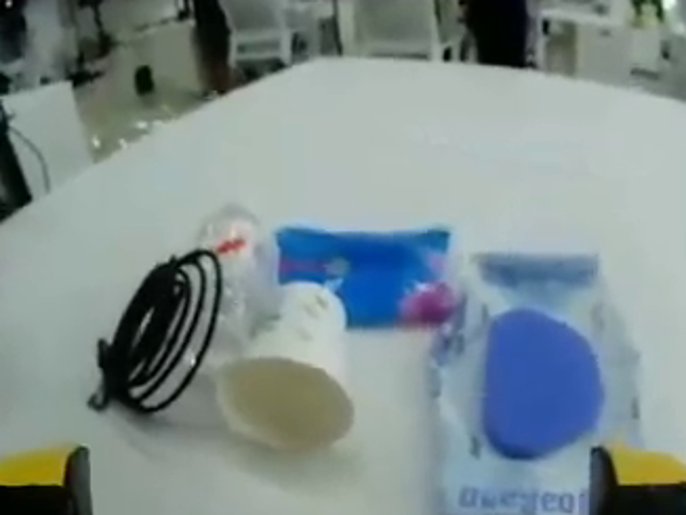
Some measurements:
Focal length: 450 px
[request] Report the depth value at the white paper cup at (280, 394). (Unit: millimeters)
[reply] Around 209 millimeters
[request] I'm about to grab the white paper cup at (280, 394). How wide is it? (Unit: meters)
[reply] Around 0.060 meters
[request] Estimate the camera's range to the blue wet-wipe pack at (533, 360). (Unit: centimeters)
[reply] Around 24.6 centimeters
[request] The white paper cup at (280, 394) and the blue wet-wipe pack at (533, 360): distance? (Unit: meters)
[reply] Around 0.151 meters
